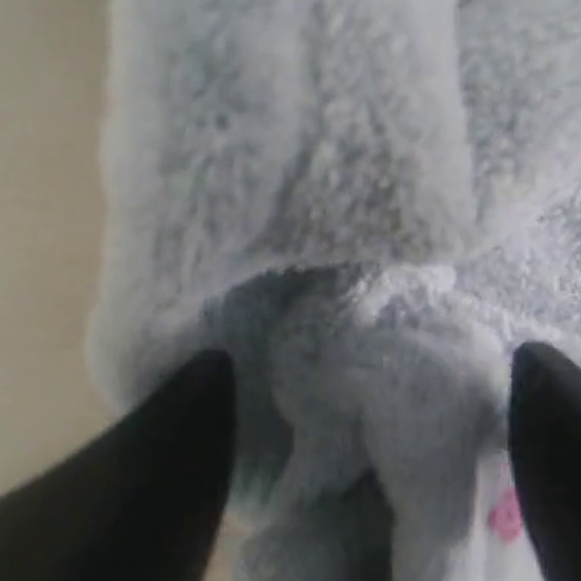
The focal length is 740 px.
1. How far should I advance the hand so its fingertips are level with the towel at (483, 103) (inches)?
1.8
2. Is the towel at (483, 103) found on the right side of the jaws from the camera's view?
Yep
